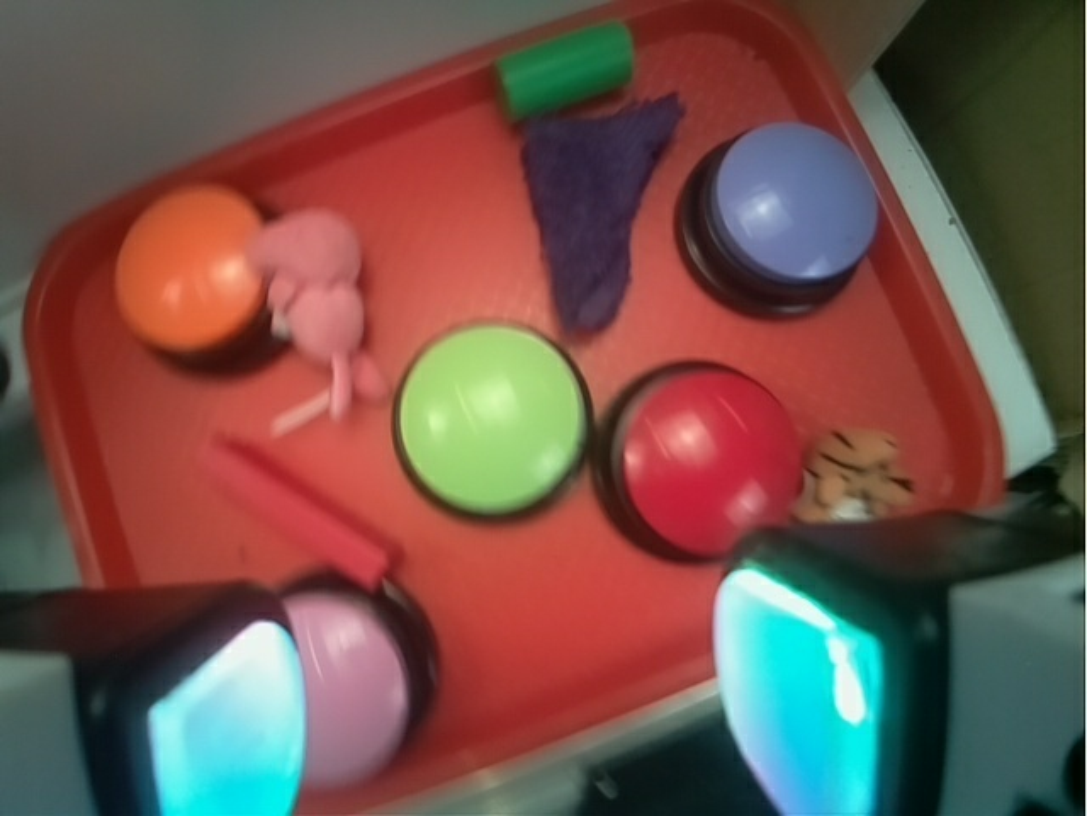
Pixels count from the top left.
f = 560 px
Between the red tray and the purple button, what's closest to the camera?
The purple button.

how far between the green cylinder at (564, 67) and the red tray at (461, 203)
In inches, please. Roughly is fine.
3 inches.

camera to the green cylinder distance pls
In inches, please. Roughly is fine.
10 inches.

